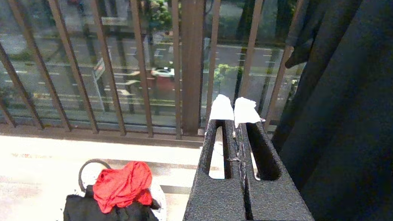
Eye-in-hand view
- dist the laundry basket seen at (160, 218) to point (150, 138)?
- 0.39 metres.
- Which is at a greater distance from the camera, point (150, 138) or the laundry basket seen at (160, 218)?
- Point (150, 138).
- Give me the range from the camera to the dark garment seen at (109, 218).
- 0.84 metres.
